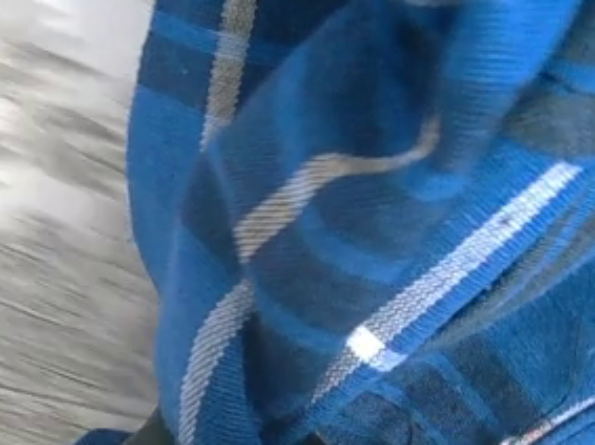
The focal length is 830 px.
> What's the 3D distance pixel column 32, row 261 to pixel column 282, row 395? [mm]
84 mm
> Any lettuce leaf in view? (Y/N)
N
